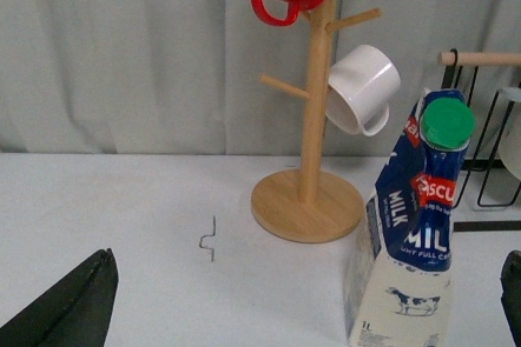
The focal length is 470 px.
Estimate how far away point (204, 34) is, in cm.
51.8
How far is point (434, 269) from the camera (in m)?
0.300
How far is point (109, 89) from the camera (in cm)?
55.0
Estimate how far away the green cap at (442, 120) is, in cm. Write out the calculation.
Physical span ≈ 2.9 cm
Edge pixels: (425, 112), (470, 134)
Span in the image = √((470 - 425)² + (134 - 112)²) = 50 px
Distance from the camera = focal length · physical span / span in the image = 470 · 2.9 / 50 = 27.3 cm
